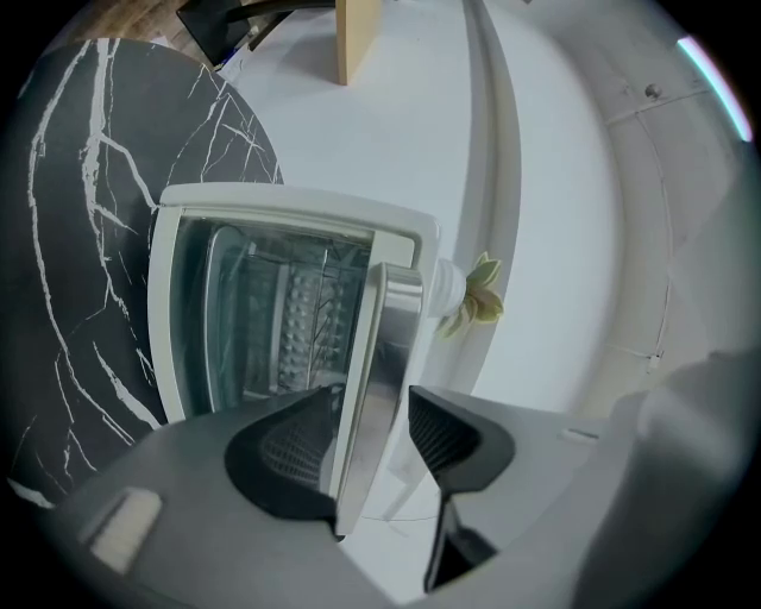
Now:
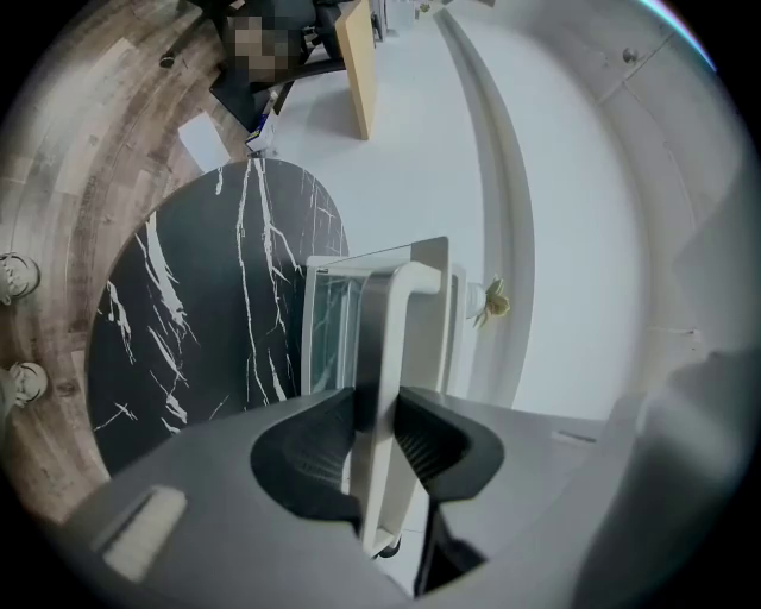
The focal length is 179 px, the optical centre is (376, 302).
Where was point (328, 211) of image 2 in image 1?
[249, 136]
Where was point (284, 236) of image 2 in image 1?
[132, 154]
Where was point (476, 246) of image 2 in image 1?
[449, 226]
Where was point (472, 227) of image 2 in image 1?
[449, 204]
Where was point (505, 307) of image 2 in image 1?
[496, 310]
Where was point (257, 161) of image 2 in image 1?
moved
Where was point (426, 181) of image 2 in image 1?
[404, 141]
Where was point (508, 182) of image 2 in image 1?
[497, 165]
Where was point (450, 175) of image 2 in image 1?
[434, 140]
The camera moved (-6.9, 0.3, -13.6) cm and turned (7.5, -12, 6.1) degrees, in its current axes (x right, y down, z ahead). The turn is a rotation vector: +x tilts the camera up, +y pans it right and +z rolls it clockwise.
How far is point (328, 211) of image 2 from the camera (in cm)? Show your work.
Match in image 1: (249, 136)
Lens distortion: too large to triangulate
Estimated depth ≈ 39.7 cm
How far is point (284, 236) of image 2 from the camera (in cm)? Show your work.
Match in image 1: (132, 154)
Lens distortion: too large to triangulate
Estimated depth ≈ 23.6 cm
